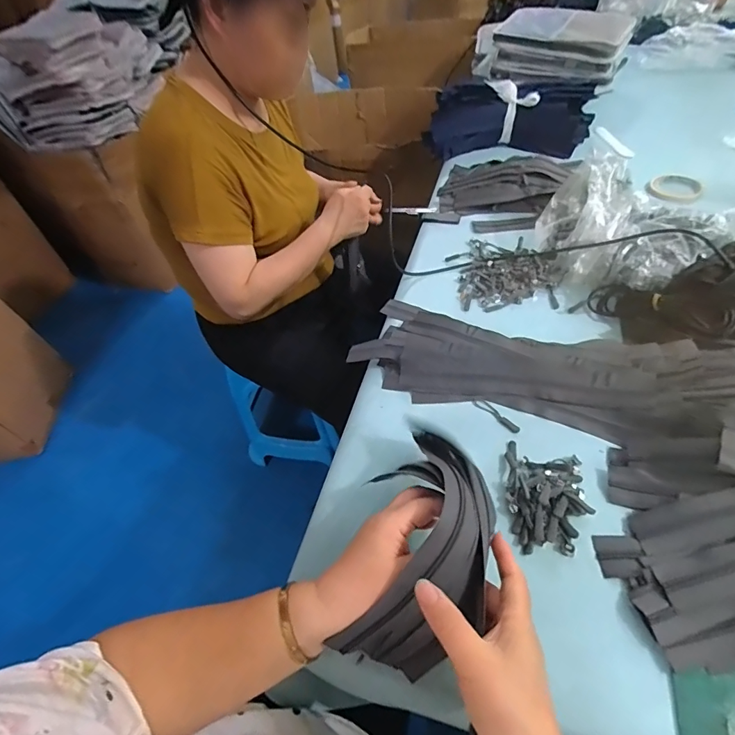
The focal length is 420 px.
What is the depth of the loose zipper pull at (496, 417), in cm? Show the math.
Endpoints: (475, 400), (519, 432)
Actual span ≈ 6.6 cm
Apparent span = sqrt((519 - 475)^2 + (432 - 400)^2) = 54 px
Distance from the camera = focal length * actual span / apparent span = 420 * 6.6 / 54 = 51.3 cm
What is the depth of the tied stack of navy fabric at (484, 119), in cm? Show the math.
Endpoints: (430, 121), (592, 119)
Actual span ≈ 36.9 cm
Apparent span = sqrt((592 - 430)^2 + (121 - 119)^2) = 162 px
Distance from the camera = focal length * actual span / apparent span = 420 * 36.9 / 162 = 95.7 cm
